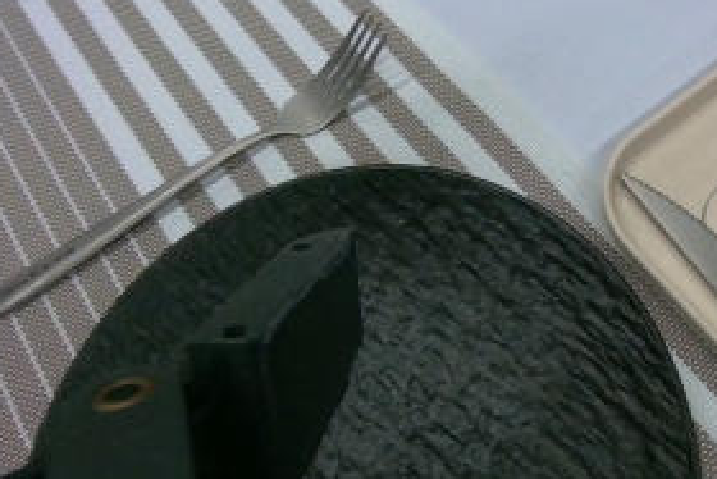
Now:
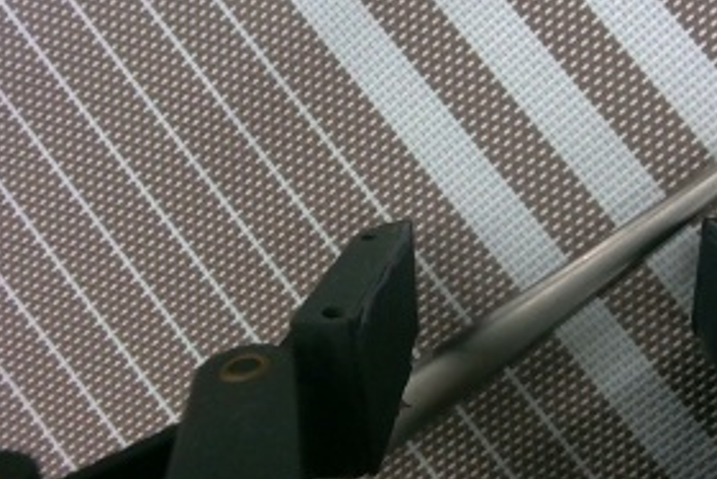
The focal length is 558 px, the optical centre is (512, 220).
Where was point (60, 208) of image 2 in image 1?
out of view
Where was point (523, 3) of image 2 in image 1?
[173, 89]
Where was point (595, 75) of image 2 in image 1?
[196, 115]
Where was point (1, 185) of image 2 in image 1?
out of view
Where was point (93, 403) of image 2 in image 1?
out of view
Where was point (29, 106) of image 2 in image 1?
out of view
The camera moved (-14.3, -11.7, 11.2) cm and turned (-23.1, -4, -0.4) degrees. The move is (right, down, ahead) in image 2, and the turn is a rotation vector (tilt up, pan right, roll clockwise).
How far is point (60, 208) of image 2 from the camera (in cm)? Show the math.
Same point in image 1: out of view, so can't triangulate
Depth ≈ 12.0 cm
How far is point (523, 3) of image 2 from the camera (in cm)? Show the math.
Same point in image 1: (173, 89)
Lens distortion: small
Corrected for the turn = (173, 89) rotated by (23.1, 4, 0.4) degrees = (165, -180)
Shift in x = 165 − 523 = -358 px
Pixels from centre = 165 − 512 = -347 px
Depth = (focal length × move right − pixels from centre × move ahead) / shift = (558 × (-14.3) − (-347) × 11.2) / (-358) = (-7979.4 − (-3886.4)) / (-358) = -4093 / (-358) = 11.4 cm
